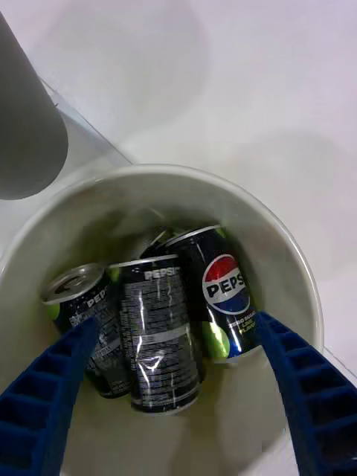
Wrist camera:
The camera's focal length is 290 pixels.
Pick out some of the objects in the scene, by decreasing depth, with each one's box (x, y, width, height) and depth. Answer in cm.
1. gray cylinder: [0, 14, 68, 185]; 30.2 cm
2. black pepsi can: [165, 225, 92, 138]; 22.8 cm
3. black pepsi can: [42, 263, 88, 136]; 21.2 cm
4. white bucket: [0, 166, 324, 310]; 21.2 cm
5. black pepsi can: [111, 255, 88, 159]; 20.3 cm

